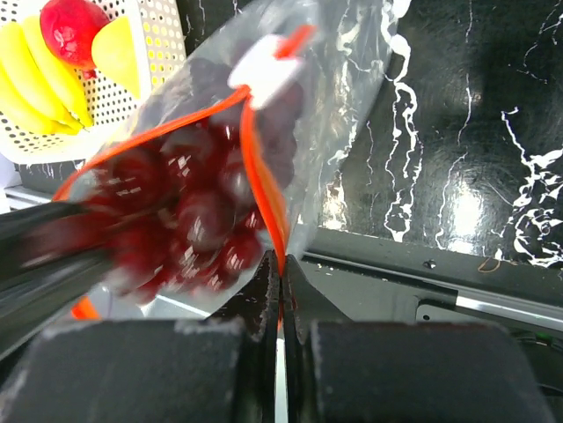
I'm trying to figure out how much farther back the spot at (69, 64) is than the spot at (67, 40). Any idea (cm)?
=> My estimate is 6.0 cm.
